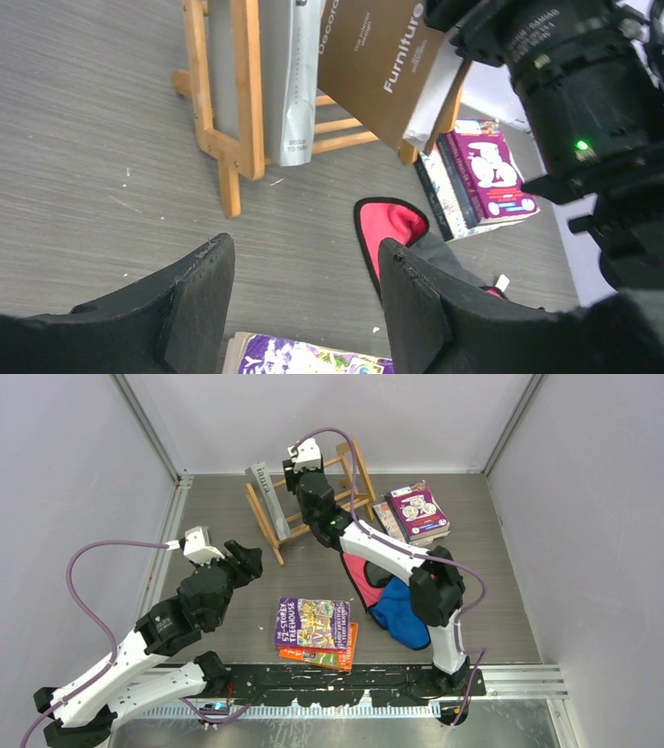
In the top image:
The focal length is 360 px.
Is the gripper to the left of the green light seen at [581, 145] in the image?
Yep.
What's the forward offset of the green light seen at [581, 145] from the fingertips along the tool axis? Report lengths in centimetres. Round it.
Approx. 6 cm.
